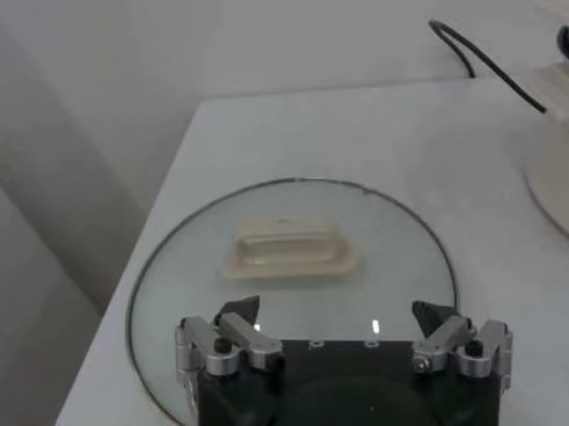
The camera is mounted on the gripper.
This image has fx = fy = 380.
Comparing how far the surface at [437, 276] and the surface at [318, 144] are from the camera, the nearer is the surface at [437, 276].
The distance of the surface at [378, 358] from the surface at [4, 93] is about 74.0 cm.
From the camera's viewpoint, the closer of the surface at [188, 148] and the surface at [328, 331] is the surface at [328, 331].
From where the picture was taken, the surface at [378, 358] is about 15.1 cm away.
Seen from the camera, the surface at [162, 212] lies at a depth of 44.7 cm.
The estimated depth of the surface at [4, 93] from the camera is 64.9 cm.
